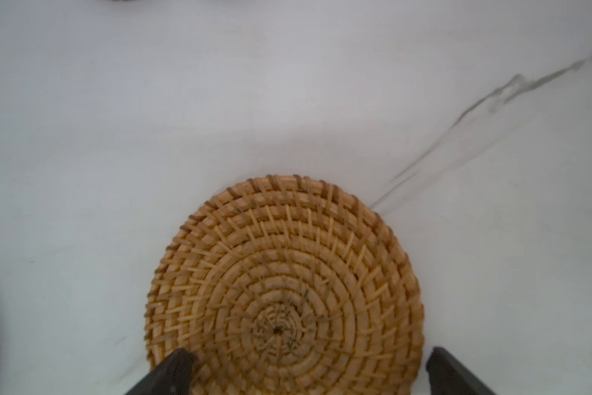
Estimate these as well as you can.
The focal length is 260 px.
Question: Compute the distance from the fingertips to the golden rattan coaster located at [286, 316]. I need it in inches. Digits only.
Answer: 0.8

